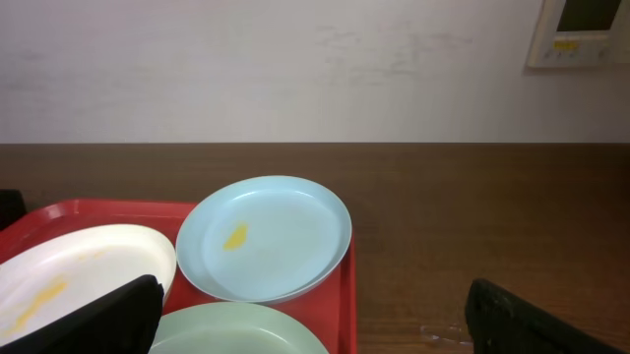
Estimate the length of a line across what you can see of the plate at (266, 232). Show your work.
Actual span ≈ 18.5 cm
Edges: (177, 239), (349, 239)
Span in the image = 349 - 177 = 172 px
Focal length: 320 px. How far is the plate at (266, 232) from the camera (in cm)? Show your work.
Distance = focal length * actual span / span in the image = 320 * 18.5 / 172 = 34.4 cm
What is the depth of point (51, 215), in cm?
40.9
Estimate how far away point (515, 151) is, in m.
0.59
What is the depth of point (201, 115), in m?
0.63
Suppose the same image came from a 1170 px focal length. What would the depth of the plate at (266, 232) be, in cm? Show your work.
Distance = focal length * actual span / span in the image = 1170 * 18.5 / 172 = 125.8 cm
